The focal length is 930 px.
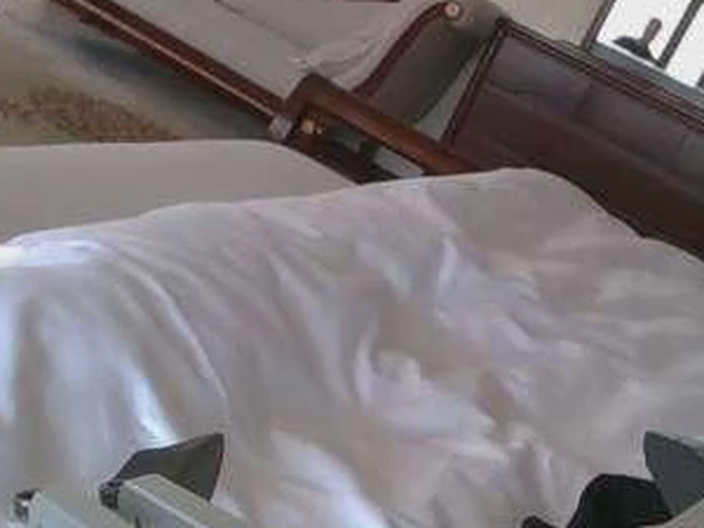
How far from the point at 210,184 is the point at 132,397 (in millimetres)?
998

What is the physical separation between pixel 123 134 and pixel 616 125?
1581mm

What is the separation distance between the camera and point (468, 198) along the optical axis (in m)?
1.160

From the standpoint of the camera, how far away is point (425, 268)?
2.605 feet

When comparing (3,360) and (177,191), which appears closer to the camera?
(3,360)

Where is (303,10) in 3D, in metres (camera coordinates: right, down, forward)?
(-0.192, -1.021, 3.709)

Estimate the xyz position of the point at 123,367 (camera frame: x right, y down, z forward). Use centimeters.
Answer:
(-9.8, 4.4, 40.4)

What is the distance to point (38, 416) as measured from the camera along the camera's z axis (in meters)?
0.357

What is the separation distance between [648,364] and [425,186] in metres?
0.335

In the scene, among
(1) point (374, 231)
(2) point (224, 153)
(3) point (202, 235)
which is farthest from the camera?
(2) point (224, 153)

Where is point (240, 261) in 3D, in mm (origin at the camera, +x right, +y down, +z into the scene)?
(-65, -2, 547)

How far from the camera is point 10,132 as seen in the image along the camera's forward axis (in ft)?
8.088

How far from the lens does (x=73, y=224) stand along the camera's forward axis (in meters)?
1.025

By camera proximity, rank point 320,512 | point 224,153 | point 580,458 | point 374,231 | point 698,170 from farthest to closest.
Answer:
point 698,170 → point 224,153 → point 374,231 → point 580,458 → point 320,512

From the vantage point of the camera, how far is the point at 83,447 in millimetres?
367

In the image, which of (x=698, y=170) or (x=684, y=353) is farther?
(x=698, y=170)

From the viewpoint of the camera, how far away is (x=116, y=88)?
332.7 centimetres

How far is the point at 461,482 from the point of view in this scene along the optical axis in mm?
491

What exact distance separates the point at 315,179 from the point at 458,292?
889 millimetres

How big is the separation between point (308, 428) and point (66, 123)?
243.3cm

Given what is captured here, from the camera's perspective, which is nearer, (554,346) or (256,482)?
(256,482)

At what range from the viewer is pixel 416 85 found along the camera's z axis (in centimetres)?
322.6

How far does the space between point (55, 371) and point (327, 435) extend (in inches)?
6.89
